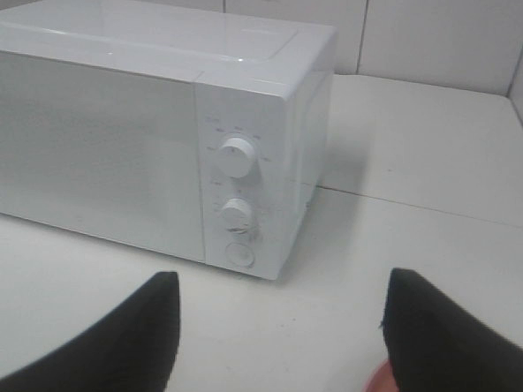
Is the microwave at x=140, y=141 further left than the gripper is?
yep
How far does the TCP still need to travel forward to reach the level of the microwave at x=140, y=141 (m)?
approx. 0.366 m
